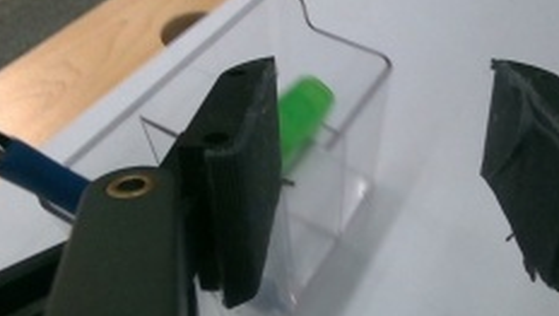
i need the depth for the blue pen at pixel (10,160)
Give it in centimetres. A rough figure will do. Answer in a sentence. From the lens, the blue pen at pixel (10,160) is about 15 centimetres away.
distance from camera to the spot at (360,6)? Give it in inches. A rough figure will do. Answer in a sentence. The spot at (360,6) has a depth from the camera of 15 inches.
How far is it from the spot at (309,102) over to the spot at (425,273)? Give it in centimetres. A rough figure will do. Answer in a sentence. Taking depth into account, the spot at (309,102) and the spot at (425,273) are 13 centimetres apart.
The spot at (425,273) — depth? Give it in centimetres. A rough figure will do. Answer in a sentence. The depth of the spot at (425,273) is 24 centimetres.
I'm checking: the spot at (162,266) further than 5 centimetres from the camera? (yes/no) yes
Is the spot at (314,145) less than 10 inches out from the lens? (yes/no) yes
